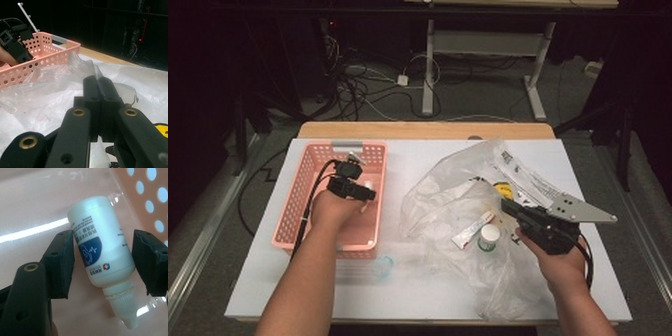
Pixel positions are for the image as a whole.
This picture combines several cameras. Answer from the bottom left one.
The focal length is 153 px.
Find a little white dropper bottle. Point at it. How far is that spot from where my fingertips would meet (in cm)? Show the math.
Where the fingertips would meet: pixel (102, 245), depth ≈ 10.8 cm
Little white dropper bottle: pixel (101, 255), depth ≈ 8.6 cm
Forward = object depth − fingertip depth = 8.6 − 10.8 = -2.2 cm
Right of the fingertips ≈ -0.1 cm
Down from the fingertips ≈ 0.7 cm
Straight-line distance = √(forward² + right² + down²) = √((-2.2)² + (-0.1)² + 0.7²) = 2.3 cm
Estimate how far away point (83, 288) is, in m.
0.112
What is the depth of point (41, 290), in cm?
5.6
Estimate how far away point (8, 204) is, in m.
0.113
